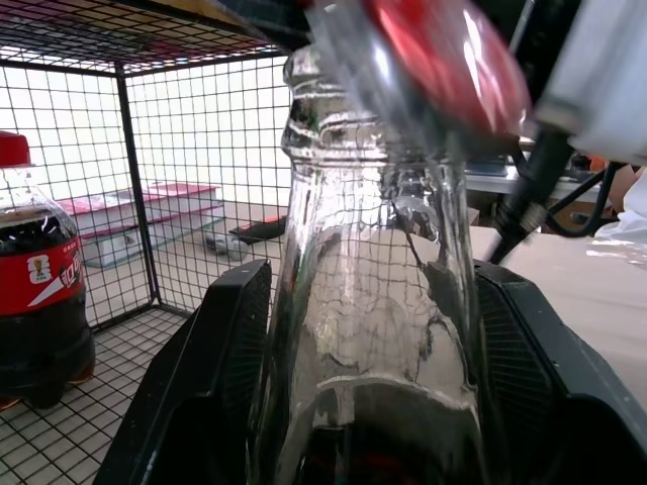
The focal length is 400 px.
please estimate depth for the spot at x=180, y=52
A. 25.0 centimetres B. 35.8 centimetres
A
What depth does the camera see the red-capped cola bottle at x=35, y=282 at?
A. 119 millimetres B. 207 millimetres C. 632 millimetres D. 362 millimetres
B
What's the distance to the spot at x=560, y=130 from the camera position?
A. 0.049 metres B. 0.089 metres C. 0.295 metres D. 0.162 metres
B
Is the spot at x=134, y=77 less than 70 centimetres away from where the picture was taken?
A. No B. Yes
B
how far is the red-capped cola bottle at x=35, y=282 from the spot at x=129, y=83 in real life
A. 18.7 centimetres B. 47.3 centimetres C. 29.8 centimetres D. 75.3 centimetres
A
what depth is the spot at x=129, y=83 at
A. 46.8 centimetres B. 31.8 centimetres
B
